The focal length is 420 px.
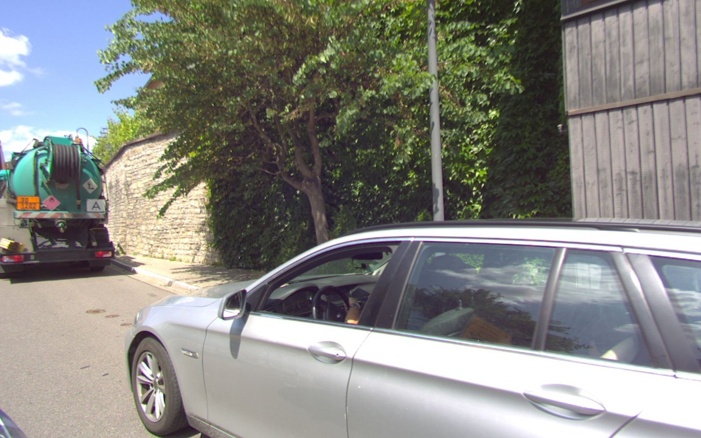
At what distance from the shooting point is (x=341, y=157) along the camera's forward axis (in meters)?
9.22

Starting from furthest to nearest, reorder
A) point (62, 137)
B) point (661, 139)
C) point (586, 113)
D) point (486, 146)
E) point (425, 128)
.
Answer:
point (62, 137) → point (486, 146) → point (425, 128) → point (586, 113) → point (661, 139)

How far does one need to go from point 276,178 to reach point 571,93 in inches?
229

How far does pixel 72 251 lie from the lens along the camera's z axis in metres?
9.42

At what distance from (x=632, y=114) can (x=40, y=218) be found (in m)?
10.4

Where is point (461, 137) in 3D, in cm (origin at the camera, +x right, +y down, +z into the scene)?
(196, -142, 759)

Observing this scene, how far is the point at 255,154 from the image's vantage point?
1039 centimetres

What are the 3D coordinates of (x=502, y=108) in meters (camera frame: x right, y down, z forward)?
(2.58, -1.83, 7.24)

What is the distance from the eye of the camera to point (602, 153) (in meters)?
4.58

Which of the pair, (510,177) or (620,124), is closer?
(620,124)

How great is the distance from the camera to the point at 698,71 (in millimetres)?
4140

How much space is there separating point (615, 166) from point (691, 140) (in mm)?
638

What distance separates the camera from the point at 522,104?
6888 millimetres

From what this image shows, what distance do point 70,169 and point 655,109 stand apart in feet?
33.0

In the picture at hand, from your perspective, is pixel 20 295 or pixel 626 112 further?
pixel 20 295

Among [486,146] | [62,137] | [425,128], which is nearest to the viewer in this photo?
[425,128]

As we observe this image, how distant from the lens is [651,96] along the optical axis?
4.27m

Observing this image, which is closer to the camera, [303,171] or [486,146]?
[486,146]

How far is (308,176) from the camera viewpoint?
26.2 feet

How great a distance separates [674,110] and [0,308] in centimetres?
962

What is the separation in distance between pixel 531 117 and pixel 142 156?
494 inches

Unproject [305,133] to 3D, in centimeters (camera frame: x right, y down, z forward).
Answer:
(-95, -175, 890)

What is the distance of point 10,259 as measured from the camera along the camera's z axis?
873 centimetres
